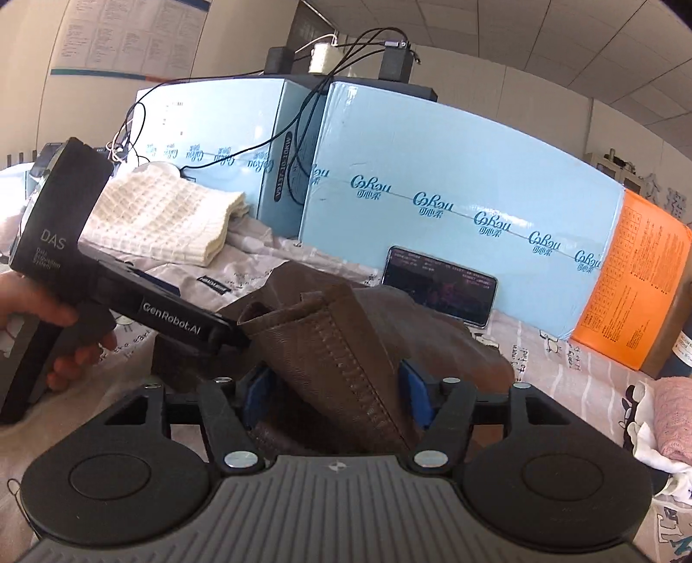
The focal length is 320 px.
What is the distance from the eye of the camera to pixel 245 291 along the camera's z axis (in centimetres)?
35.6

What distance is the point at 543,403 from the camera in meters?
0.071

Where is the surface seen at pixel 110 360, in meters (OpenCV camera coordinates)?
(-0.167, 0.054, 0.195)

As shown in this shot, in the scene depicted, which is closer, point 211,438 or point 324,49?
point 211,438

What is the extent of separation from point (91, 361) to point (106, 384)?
2.0 centimetres

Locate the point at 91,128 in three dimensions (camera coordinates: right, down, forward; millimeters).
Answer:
(-1538, -1010, 1420)

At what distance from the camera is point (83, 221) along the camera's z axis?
0.431 ft

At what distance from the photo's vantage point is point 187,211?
45.2 cm

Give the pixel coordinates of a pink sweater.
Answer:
[675, 420]

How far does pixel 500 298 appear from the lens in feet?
1.406

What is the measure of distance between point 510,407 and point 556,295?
44.3 centimetres

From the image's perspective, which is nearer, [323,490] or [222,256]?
[323,490]

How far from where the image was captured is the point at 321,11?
2.844 m

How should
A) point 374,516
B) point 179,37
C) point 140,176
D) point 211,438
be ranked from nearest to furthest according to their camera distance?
point 374,516 → point 211,438 → point 140,176 → point 179,37

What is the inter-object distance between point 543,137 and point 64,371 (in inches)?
170.24

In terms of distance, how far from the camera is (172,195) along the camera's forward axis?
0.450 metres

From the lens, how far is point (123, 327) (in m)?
0.233

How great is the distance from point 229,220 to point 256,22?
117.42 inches
